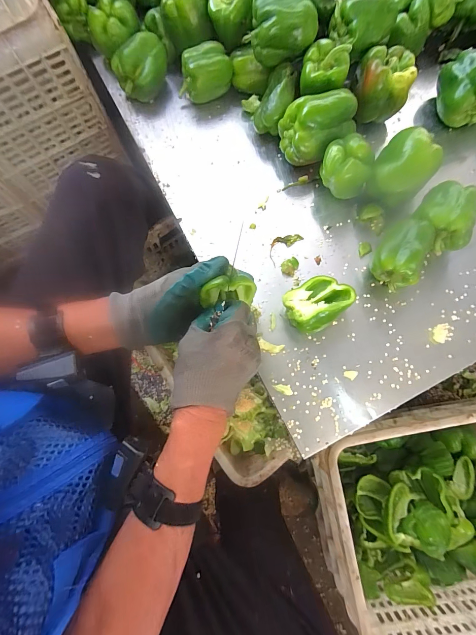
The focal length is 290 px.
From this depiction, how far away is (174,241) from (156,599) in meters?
0.610

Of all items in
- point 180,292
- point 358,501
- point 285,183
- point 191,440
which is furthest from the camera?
point 358,501

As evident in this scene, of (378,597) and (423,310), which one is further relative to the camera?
(378,597)

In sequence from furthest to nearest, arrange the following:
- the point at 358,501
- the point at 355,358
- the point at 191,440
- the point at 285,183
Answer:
the point at 358,501
the point at 285,183
the point at 355,358
the point at 191,440

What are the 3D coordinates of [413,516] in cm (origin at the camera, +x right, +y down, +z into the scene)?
(34.0, 38.6, 55.7)

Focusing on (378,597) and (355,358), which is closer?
(355,358)

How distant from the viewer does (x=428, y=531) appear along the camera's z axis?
0.536 metres

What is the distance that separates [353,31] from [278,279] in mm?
416

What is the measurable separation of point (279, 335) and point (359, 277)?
16.5 centimetres

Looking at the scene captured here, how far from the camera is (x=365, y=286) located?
1.532ft

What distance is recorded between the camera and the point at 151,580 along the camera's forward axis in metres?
0.258

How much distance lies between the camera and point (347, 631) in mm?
643

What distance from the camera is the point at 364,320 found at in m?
0.452

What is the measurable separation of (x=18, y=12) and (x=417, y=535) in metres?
1.144

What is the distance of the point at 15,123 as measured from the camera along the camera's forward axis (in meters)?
0.595

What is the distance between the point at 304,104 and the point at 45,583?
0.651 meters

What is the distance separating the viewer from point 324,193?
518mm

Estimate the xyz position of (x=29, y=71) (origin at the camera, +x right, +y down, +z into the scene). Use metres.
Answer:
(-0.390, -0.458, 0.538)

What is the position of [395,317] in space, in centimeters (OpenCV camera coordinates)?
(24.6, 0.0, 45.0)

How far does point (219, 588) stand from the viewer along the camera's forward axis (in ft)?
1.145

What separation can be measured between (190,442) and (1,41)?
713 mm

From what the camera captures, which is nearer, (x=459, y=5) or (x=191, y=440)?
(x=191, y=440)

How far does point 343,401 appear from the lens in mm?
418
